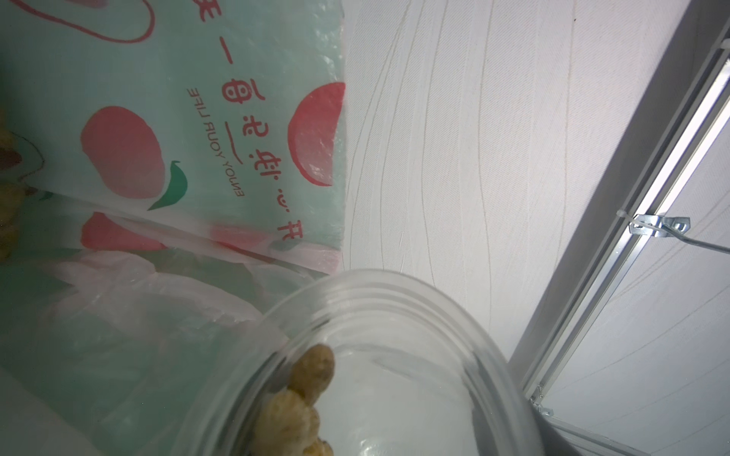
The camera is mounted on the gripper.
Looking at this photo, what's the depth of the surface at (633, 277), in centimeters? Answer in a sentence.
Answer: From where the picture was taken, the surface at (633, 277) is about 39.9 centimeters away.
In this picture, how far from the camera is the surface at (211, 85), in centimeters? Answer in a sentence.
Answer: The camera sees the surface at (211, 85) at a depth of 14.3 centimeters.
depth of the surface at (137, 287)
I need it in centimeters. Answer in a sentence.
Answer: The estimated depth of the surface at (137, 287) from the camera is 14.2 centimeters.
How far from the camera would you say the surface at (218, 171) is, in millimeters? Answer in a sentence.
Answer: The distance between the lens and the surface at (218, 171) is 168 millimeters.
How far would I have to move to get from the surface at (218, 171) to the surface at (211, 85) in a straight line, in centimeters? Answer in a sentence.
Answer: From the surface at (218, 171) to the surface at (211, 85) it is 4.9 centimeters.
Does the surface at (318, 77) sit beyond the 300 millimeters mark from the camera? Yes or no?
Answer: No.
